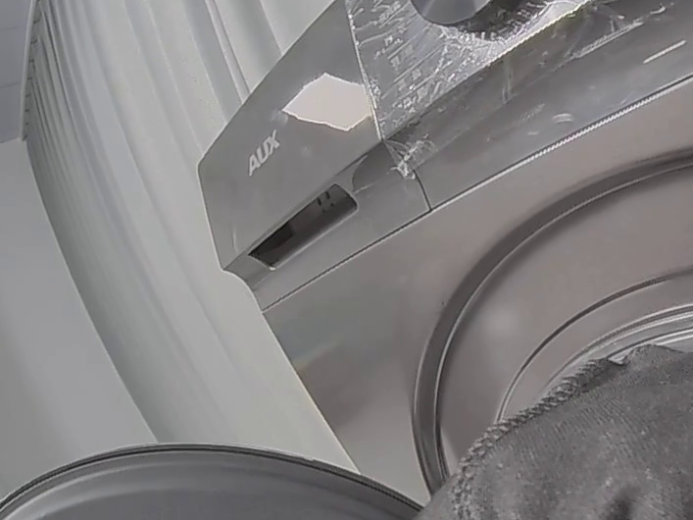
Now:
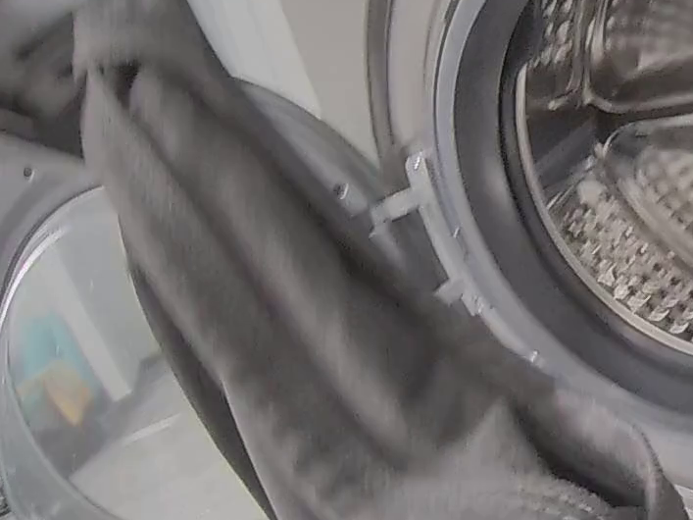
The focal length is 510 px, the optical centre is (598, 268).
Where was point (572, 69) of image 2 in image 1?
hidden
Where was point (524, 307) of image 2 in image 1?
out of view
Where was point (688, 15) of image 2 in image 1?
hidden
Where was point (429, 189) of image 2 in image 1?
out of view
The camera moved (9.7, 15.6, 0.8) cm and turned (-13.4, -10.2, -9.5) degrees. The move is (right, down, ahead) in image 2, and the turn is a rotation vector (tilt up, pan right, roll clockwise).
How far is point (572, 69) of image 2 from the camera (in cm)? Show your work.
In image 1: hidden, so can't triangulate
Depth ≈ 57.7 cm
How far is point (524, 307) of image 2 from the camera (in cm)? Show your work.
In image 1: out of view, so can't triangulate
Depth ≈ 37.2 cm
